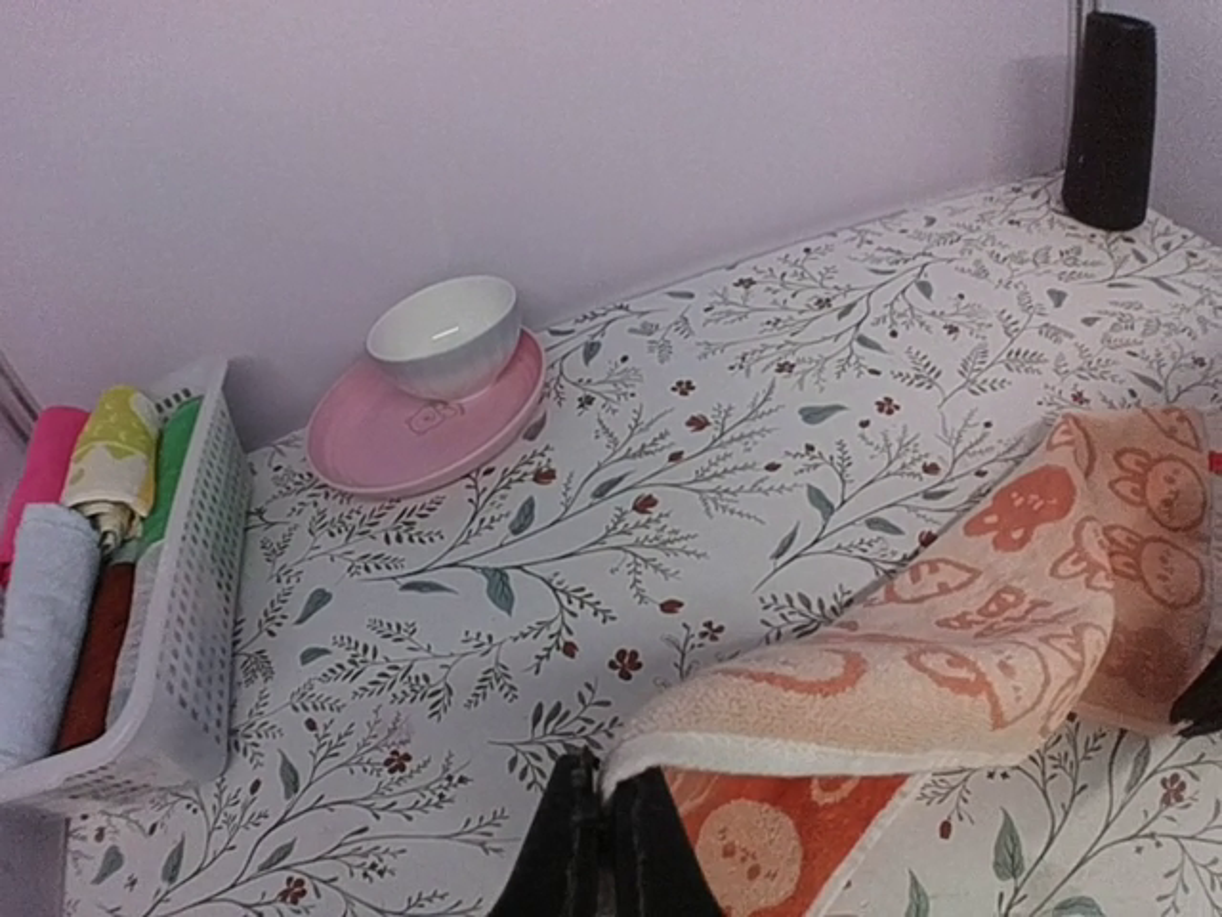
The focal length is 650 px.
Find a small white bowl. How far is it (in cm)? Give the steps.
Position in the image: (440, 367)
Edge pixels: (389, 372), (515, 309)
Apparent size = sqrt((515 - 389)^2 + (372 - 309)^2) = 141 px
Physical size ≈ 10.0 cm
Depth = focal length * physical size / apparent size = 650 * 10.0 / 141 = 46.1 cm
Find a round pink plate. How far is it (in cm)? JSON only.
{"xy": [384, 444], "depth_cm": 47.7}
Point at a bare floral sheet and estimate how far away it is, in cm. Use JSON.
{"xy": [770, 425], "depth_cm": 40.8}
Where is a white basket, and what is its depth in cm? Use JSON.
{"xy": [167, 740], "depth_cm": 24.5}
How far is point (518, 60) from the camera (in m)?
0.429
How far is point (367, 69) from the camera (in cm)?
39.9
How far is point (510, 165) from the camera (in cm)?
47.9
